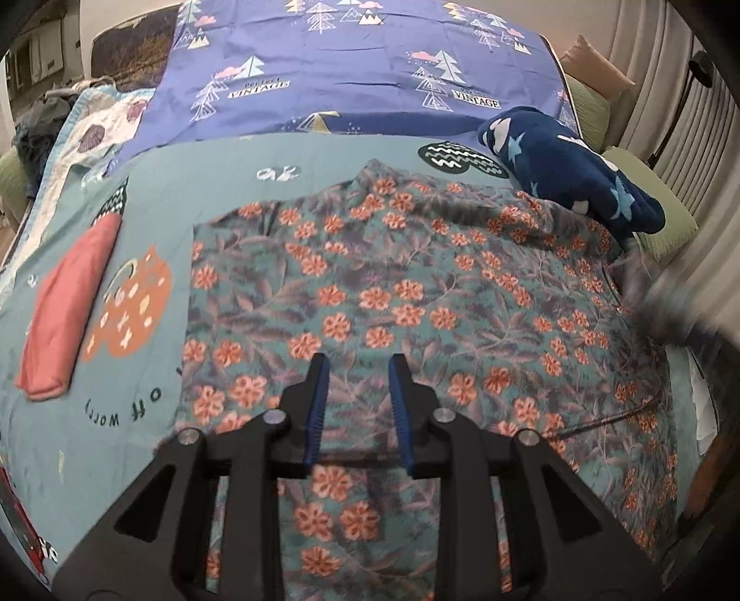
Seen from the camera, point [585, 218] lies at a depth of 22.5 cm.
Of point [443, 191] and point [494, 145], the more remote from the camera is point [494, 145].
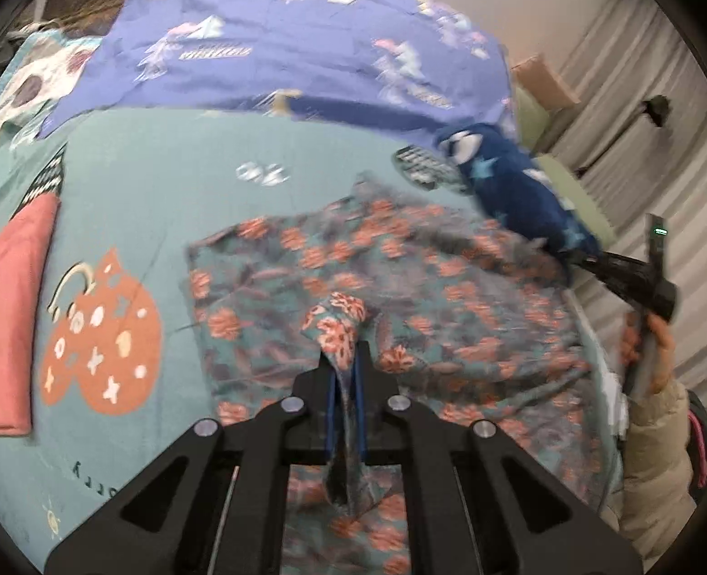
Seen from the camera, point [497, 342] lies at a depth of 23.3 cm.
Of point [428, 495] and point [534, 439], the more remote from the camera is point [534, 439].
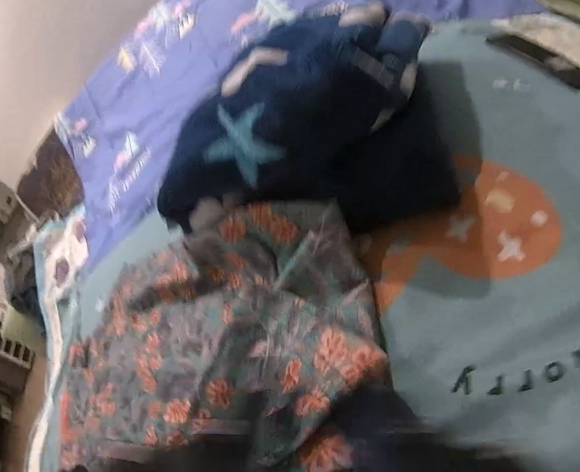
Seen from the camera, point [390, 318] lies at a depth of 14.8 cm.
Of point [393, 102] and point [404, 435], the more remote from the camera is point [393, 102].
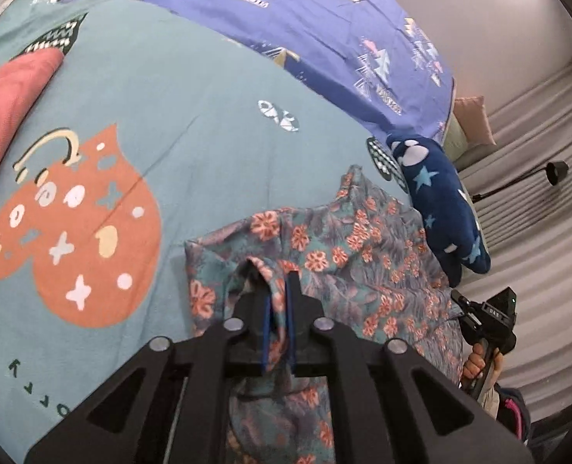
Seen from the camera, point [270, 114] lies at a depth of 20.5 cm.
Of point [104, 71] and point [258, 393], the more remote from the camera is point [104, 71].
